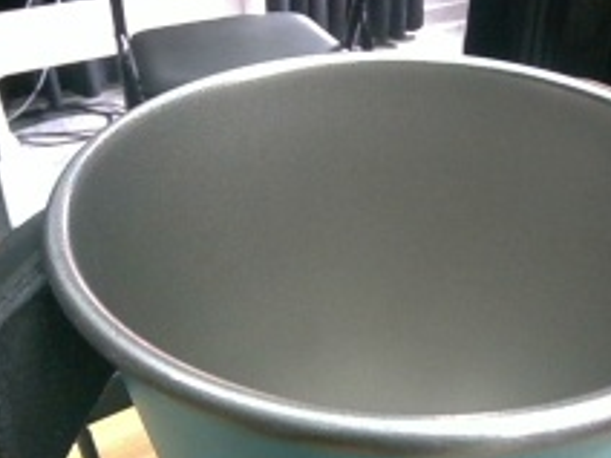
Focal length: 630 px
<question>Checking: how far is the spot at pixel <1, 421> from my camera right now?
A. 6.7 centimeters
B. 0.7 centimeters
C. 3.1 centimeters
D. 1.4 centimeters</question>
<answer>A</answer>
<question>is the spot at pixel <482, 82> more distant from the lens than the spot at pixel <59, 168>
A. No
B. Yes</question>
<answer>A</answer>
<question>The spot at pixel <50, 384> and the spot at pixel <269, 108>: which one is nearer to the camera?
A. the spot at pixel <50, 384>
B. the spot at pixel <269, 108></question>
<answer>A</answer>
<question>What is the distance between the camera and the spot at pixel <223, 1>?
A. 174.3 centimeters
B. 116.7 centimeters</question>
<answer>A</answer>
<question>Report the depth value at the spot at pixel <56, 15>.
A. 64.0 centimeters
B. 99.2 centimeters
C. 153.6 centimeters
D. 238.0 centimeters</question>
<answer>C</answer>
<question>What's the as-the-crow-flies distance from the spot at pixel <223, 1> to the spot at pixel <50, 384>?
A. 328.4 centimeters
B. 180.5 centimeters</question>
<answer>B</answer>
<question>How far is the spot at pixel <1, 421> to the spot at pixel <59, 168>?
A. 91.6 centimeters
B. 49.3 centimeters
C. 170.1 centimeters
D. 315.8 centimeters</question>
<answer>C</answer>
